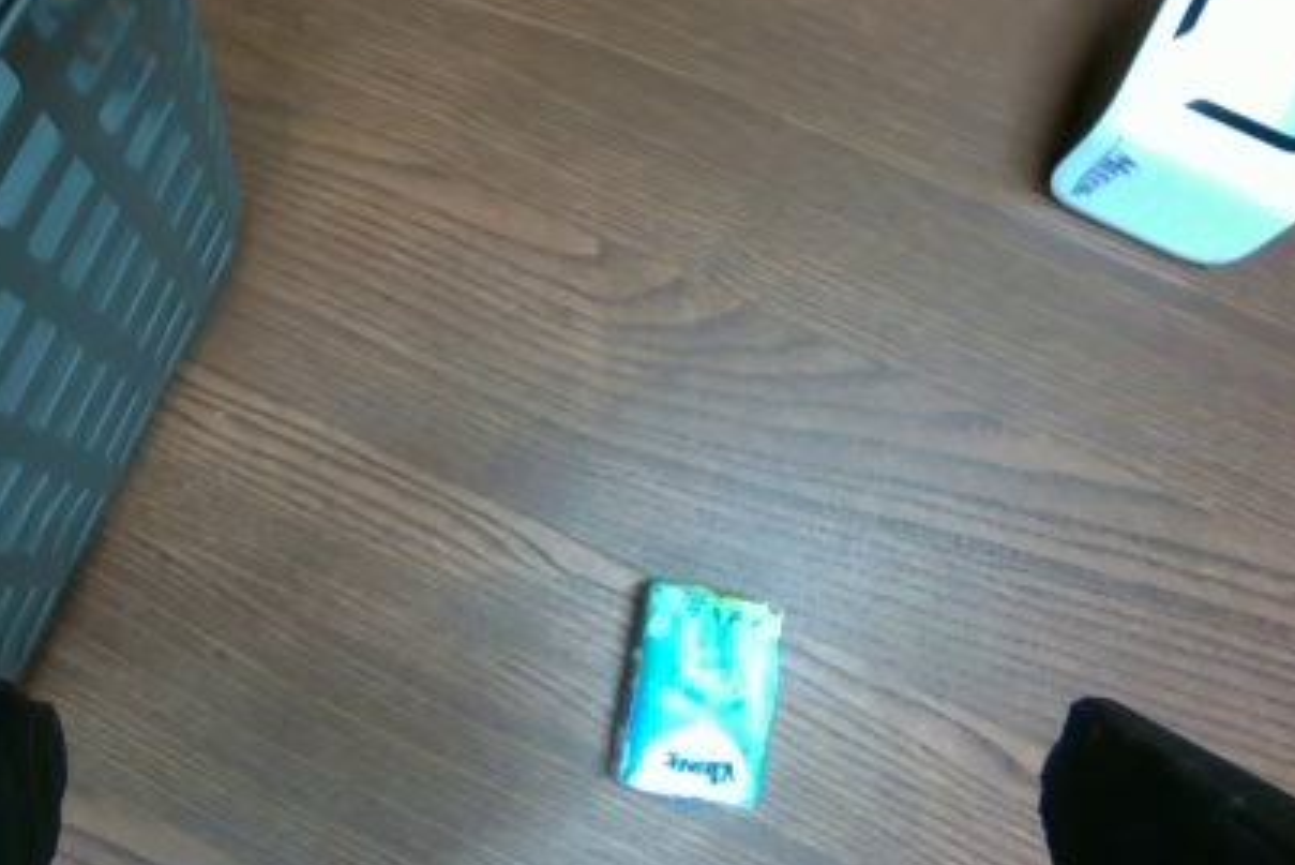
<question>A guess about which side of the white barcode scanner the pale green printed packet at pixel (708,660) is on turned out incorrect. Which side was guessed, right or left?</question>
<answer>right</answer>
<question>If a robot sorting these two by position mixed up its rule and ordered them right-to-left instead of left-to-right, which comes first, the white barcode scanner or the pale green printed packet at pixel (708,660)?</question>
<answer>the white barcode scanner</answer>
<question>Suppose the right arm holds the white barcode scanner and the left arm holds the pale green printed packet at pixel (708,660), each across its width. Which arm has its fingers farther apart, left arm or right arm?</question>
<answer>right arm</answer>
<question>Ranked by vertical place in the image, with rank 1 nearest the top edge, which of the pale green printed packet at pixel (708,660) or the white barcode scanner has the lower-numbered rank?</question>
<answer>the white barcode scanner</answer>
